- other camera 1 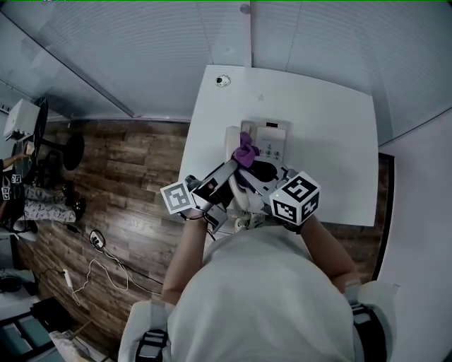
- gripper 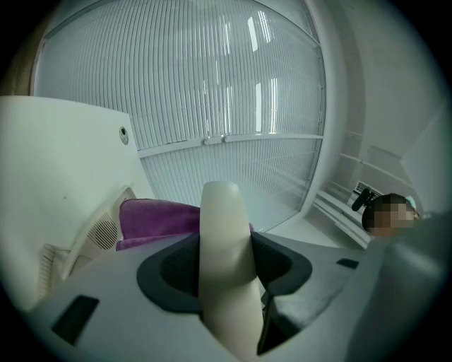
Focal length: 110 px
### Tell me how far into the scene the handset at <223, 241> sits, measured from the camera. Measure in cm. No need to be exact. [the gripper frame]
about 9 cm

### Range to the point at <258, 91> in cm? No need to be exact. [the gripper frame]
about 50 cm

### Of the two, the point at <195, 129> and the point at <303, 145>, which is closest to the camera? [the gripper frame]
the point at <195, 129>

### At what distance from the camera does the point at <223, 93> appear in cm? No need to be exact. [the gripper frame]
about 45 cm

